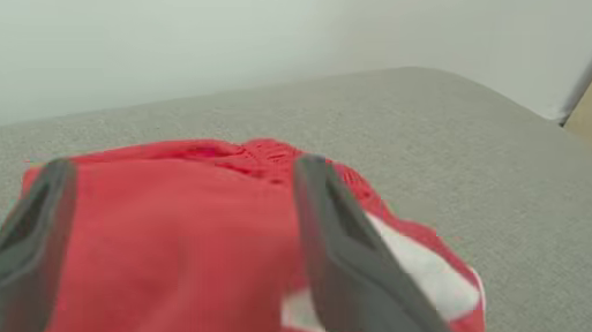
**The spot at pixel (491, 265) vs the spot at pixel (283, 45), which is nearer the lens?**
the spot at pixel (491, 265)

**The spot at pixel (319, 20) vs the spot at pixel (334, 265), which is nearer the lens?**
the spot at pixel (334, 265)

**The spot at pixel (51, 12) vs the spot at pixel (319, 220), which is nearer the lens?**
the spot at pixel (319, 220)

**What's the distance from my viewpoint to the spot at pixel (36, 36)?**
44.7 cm

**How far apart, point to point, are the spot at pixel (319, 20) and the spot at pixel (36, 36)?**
33.3 cm

